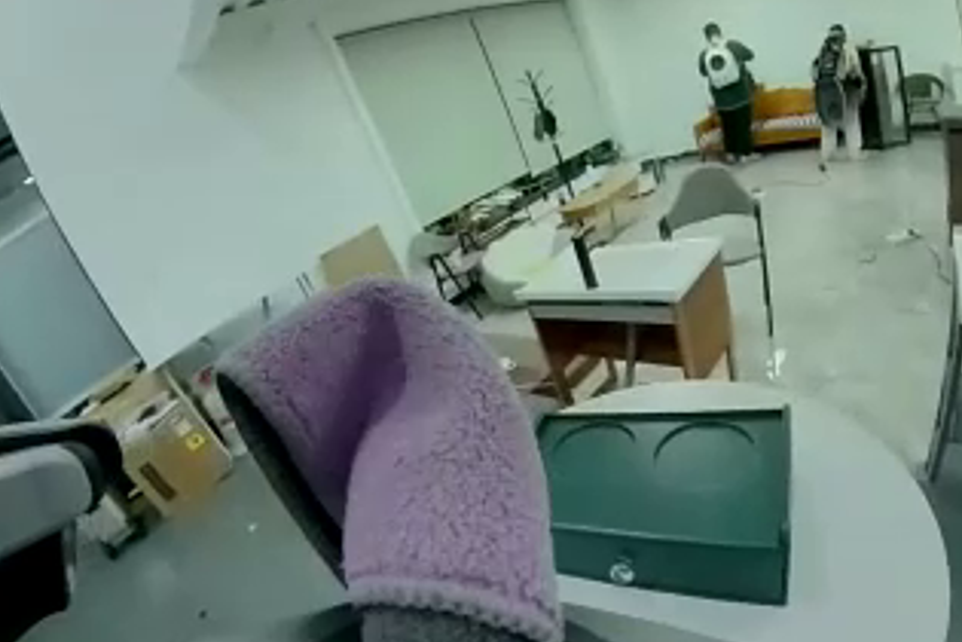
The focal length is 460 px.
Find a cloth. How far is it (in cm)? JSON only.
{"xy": [398, 460], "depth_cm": 9.0}
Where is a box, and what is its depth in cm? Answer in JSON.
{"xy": [670, 490], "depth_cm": 34.7}
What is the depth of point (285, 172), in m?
3.163
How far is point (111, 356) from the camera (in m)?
2.758
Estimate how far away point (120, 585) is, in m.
1.891
